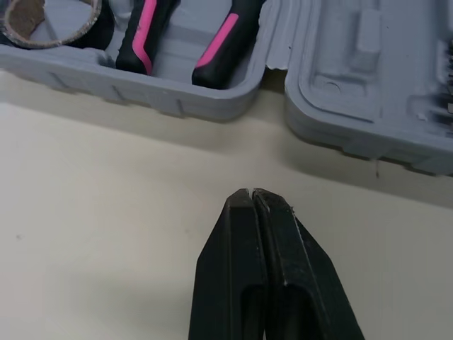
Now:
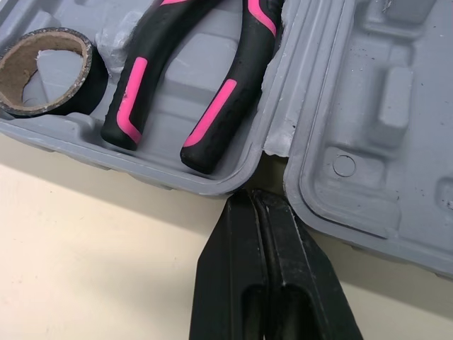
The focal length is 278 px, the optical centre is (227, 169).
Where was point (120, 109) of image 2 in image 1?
moved
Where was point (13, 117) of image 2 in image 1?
moved
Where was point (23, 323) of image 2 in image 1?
out of view
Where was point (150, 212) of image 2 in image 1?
[20, 100]
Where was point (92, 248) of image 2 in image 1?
out of view
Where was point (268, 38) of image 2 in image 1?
out of view
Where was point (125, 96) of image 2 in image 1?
moved
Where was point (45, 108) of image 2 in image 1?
moved
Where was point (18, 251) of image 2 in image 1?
out of view
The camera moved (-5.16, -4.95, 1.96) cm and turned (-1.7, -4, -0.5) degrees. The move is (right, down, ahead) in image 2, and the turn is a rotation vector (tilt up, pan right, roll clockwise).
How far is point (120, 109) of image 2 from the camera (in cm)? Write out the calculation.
In image 1: it moved, so can't triangulate
Estimated depth ≈ 9.2 cm
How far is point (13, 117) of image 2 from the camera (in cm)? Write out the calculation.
In image 1: it moved, so can't triangulate
Estimated depth ≈ 9.8 cm
